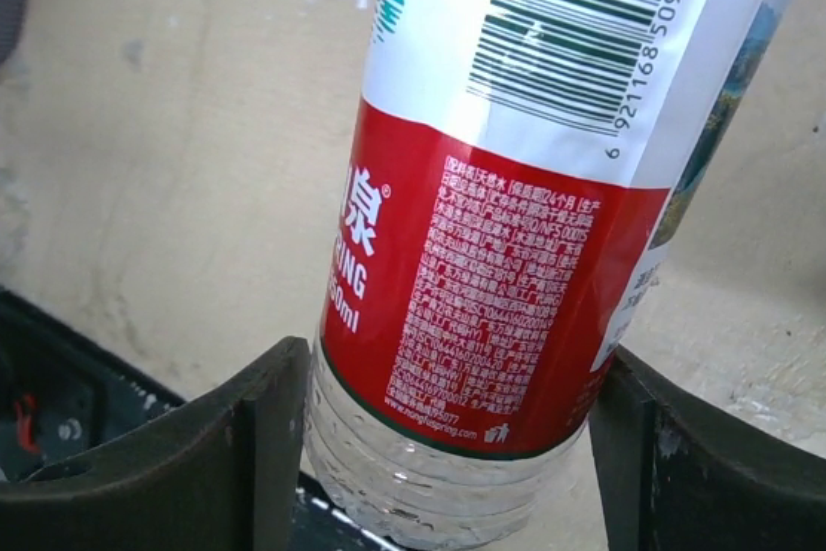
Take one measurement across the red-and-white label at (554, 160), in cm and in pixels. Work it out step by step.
Actual span ≈ 5.0 cm
Endpoints: (366, 69), (663, 213)
Span in the image = √((663 - 366)² + (213 - 69)²) = 330 px
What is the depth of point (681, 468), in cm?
8.6
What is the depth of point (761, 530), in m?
0.064
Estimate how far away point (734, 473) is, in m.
0.073
